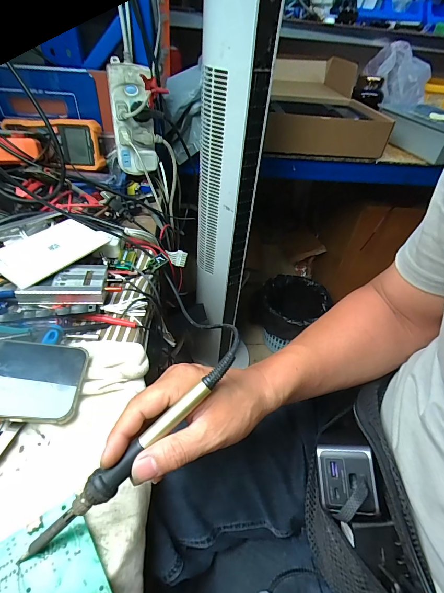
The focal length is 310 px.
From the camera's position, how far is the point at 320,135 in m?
0.738

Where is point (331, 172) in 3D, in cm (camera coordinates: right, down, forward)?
(28.8, -32.5, 83.0)

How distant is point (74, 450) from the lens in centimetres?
29.0

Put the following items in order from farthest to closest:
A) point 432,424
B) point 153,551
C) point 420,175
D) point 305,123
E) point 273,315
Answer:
1. point 273,315
2. point 420,175
3. point 305,123
4. point 153,551
5. point 432,424

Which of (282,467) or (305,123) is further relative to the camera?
(305,123)

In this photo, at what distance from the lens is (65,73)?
482 millimetres

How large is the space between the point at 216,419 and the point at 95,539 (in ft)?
0.448

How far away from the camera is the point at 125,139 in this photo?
21.63 inches

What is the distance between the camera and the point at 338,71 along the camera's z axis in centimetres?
119.2

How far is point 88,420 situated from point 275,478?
0.214m

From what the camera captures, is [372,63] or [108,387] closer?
[108,387]

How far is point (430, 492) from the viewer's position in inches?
9.26

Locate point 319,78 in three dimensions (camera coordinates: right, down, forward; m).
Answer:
(0.355, -0.795, 1.148)

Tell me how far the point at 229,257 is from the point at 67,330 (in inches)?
17.47

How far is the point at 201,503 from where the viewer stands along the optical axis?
1.093 ft

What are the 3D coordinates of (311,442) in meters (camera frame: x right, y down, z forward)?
(0.106, 0.172, 0.371)

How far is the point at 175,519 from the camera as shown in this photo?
12.93 inches

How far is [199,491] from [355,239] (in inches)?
42.99

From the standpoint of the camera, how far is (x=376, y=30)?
102.3 centimetres

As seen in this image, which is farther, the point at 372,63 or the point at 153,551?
the point at 372,63

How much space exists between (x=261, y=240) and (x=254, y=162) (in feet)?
2.775

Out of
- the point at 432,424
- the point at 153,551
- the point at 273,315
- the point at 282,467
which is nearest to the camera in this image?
the point at 432,424

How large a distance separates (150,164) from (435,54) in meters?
1.131
